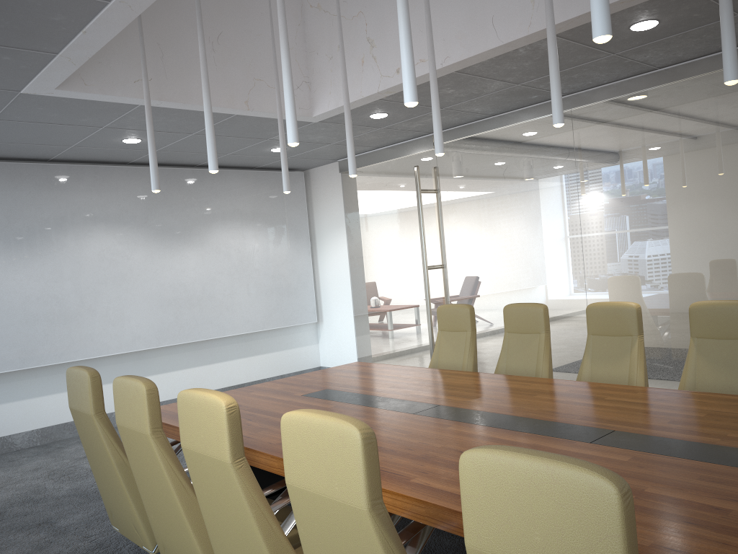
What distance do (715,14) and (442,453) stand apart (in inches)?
156

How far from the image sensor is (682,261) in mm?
6243

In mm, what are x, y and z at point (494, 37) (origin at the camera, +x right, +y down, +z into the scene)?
(999, -1898, 5078)

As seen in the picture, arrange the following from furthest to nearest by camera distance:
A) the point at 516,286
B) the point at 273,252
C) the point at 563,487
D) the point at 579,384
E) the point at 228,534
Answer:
the point at 273,252 > the point at 516,286 > the point at 579,384 > the point at 228,534 > the point at 563,487

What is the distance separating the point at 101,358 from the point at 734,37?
7806 millimetres

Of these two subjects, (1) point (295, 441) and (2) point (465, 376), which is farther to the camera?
(2) point (465, 376)

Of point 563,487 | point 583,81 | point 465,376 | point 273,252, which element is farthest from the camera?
point 273,252

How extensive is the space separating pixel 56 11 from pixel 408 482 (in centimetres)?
331

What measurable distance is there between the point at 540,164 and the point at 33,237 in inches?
240

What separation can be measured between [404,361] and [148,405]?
21.0 ft

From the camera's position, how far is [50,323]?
783 centimetres

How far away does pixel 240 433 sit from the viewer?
8.37ft

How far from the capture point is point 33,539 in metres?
4.87

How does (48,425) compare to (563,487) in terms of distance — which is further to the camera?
(48,425)

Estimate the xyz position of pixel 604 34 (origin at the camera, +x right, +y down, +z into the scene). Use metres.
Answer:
(0.87, -0.89, 2.36)

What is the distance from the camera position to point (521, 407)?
3992 mm

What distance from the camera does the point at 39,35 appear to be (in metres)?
4.07

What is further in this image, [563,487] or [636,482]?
[636,482]

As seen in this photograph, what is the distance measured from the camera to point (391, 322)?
938 centimetres

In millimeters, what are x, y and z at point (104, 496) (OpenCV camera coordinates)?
(-1708, 1415, 4121)

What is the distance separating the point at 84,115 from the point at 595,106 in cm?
516

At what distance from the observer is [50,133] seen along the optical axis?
6616 millimetres

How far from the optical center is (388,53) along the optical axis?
5.96 metres
